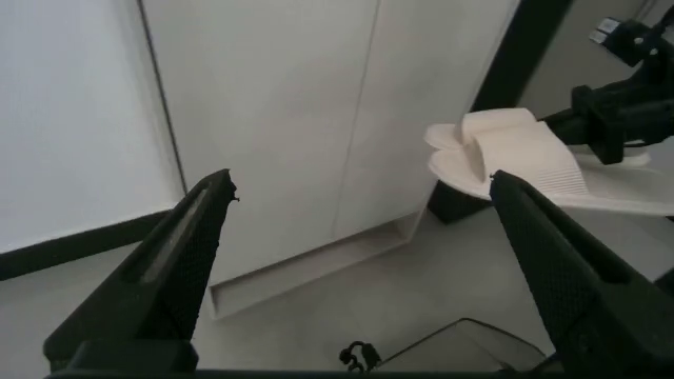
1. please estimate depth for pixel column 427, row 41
about 43.6cm
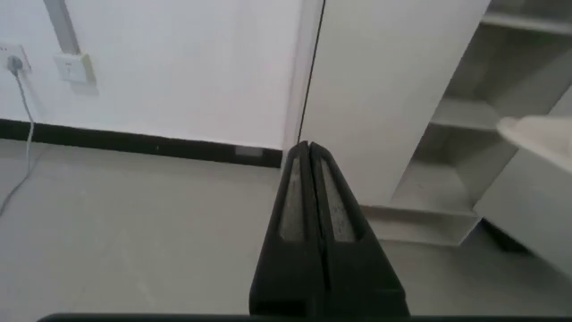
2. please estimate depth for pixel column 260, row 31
about 65.8cm
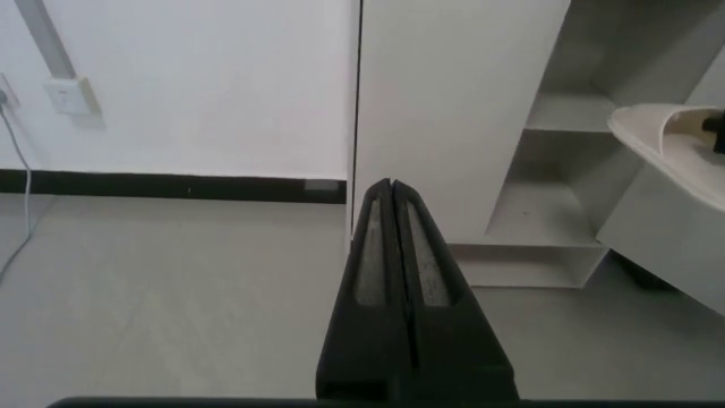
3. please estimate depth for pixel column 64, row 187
about 82.2cm
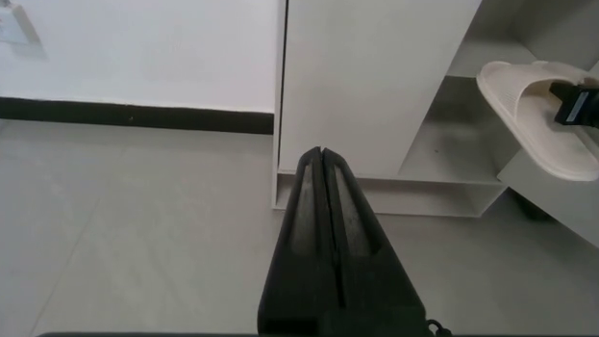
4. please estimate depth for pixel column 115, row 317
about 52.2cm
